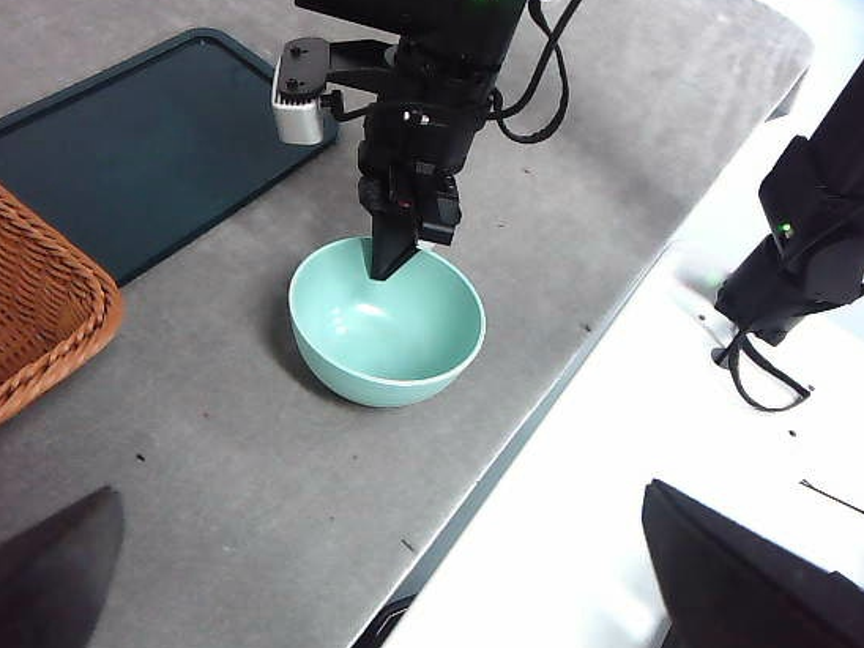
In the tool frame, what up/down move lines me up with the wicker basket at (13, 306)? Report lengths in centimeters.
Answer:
It's 6.3cm down in the gripper's frame.
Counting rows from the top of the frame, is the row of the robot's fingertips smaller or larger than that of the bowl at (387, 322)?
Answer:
The row number is larger for the robot's fingertips.
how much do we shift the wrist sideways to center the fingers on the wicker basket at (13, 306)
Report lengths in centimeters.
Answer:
I'd say 21.9cm to the left.
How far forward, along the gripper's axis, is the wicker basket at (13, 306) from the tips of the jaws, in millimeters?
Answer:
That'd be 295mm.
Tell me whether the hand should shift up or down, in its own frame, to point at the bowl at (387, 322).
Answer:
The gripper should go down.
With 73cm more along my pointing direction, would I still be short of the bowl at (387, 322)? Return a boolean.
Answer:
False
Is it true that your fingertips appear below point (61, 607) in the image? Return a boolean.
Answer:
False.
